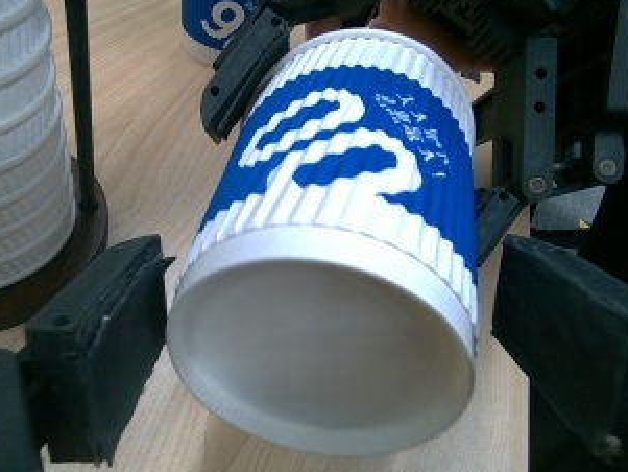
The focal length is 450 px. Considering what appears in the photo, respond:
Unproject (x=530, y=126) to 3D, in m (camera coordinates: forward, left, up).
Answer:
(0.137, -0.064, 0.032)

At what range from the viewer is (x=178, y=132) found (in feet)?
0.912

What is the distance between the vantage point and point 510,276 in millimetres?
93

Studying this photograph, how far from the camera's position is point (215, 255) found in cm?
7.4

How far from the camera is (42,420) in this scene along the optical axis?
63 mm

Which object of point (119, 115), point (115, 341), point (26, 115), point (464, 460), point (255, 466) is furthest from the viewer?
point (119, 115)

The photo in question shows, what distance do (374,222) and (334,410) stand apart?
0.041 m

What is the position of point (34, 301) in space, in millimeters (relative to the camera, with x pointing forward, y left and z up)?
(175, 113, -27)

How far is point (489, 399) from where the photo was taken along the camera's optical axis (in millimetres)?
225

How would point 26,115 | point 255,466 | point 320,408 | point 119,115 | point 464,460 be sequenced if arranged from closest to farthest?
1. point 320,408
2. point 26,115
3. point 255,466
4. point 464,460
5. point 119,115

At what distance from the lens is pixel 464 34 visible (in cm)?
16.5

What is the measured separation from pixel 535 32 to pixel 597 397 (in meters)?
0.110

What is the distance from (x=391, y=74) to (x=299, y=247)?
5.4 centimetres

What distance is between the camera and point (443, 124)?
0.099m

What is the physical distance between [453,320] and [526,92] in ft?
0.312

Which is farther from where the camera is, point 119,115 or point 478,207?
point 119,115

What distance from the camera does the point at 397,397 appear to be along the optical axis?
3.31 inches

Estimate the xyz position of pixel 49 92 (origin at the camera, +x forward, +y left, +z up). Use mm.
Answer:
(143, 87, 47)

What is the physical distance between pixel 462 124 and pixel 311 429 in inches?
2.98

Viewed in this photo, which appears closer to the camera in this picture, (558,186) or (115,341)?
(115,341)

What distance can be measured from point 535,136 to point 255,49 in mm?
86

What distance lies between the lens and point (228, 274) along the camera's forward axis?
7.2 centimetres

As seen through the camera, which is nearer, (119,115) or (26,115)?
(26,115)
